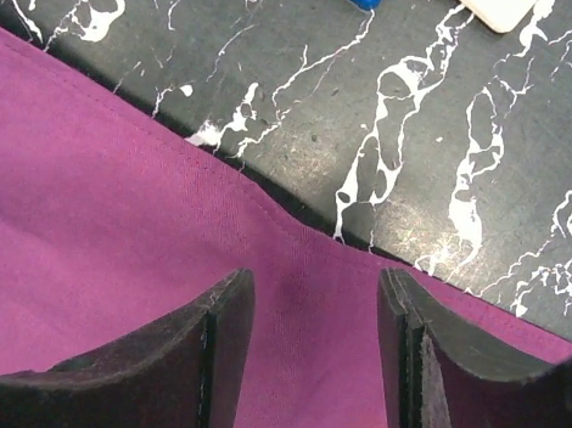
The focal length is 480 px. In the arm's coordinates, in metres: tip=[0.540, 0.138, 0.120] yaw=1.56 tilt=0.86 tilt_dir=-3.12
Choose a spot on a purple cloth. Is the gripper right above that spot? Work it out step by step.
Purple cloth: pixel (94, 223)
Going straight down, the gripper lands at: (327, 250)
Error right in the image ≈ -0.091 m
Error up in the image ≈ 0.015 m
Image right, in the arm's axes = (cos(yaw), sin(yaw)) = (cos(1.56), sin(1.56)) = (0.011, 1.000)
Image up, in the arm's axes = (-sin(yaw), cos(yaw)) = (-1.000, 0.011)
Move = error right * image right + error up * image up = -0.091 * (0.011, 1.000) + 0.015 * (-1.000, 0.011) = (-0.016, -0.091) m
Target = tip + move = (0.540, 0.138) + (-0.016, -0.091) = (0.524, 0.047) m
Length of the move = sqrt((-0.016)^2 + (-0.091)^2) = 0.092 m
Lined up (within 0.02 m)? 0.092 >= 0.02, so no
